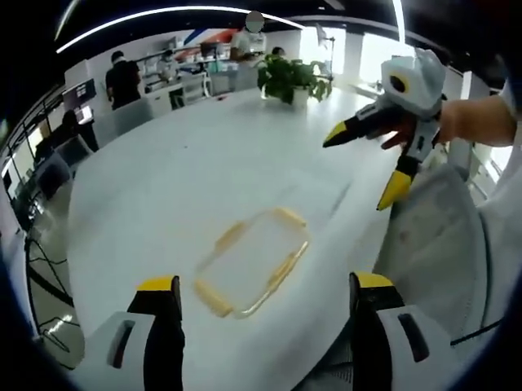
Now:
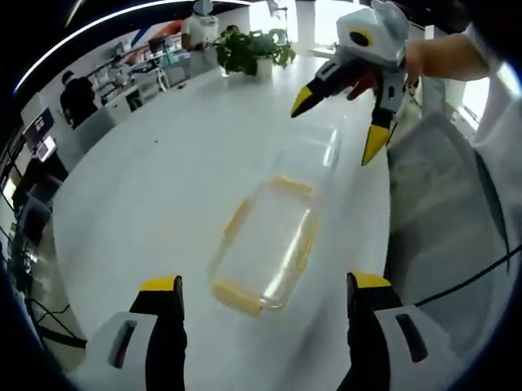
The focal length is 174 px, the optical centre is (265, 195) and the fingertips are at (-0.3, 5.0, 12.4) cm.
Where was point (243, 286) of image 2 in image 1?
[220, 291]
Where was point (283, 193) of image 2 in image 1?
[280, 223]
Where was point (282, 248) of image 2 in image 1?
[264, 270]
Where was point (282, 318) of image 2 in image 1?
[244, 326]
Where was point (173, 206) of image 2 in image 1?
[183, 208]
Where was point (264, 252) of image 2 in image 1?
[247, 268]
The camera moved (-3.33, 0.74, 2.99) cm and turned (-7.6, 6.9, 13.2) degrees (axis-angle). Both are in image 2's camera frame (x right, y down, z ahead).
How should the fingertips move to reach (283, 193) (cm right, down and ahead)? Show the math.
Match in image 1: (280, 223)
Lens distortion: small
Without the rotation = (280, 223) rotated by (7.6, -6.9, -13.2) degrees = (262, 198)
Disparity in x = 262 − 283 = -21 px
Pixels from centre = 262 − 265 = -3 px
Depth = (focal length × move right − pixels from centre × move ahead) / disparity = (174 × (-3.33) − (-3) × 2.99) / (-21) = (-579.42 − (-8.97)) / (-21) = -570.45 / (-21) = 27.2 cm
Right of the camera = (x − centre x) × depth / focal length = (283 − 265) × 27.2 / 174 = 2.8 cm
Down from the camera = (y − centre y) × depth / focal length = (193 − 195) × 27.2 / 174 = -0.3 cm
Offset = (right, down, depth) − fingertips = (2.8, -0.3, 27.2) − (-0.3, 5.0, 12.4) = (3.1, -5.3, 14.8) cm
Between the fingers? no
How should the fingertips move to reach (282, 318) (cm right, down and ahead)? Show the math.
Match in image 1: (244, 326)
Lens distortion: large, but it mostly cancels out here
Without the rotation = (244, 326) rotated by (7.6, -6.9, -13.2) degrees = (251, 298)
Disparity in x = 251 − 282 = -31 px
Pixels from centre = 251 − 265 = -14 px
Depth = (focal length × move right − pixels from centre × move ahead) / disparity = (174 × (-3.33) − (-14) × 2.99) / (-31) = (-579.42 − (-41.86)) / (-31) = -537.56 / (-31) = 17.3 cm
Right of the camera ≈ 2.1 cm
Down from the camera ≈ 15.1 cm
Offset = (right, down, depth) − fingertips = (2.1, 15.1, 17.3) − (-0.3, 5.0, 12.4) = (2.4, 10.1, 4.9) cm
Between the fingers? no
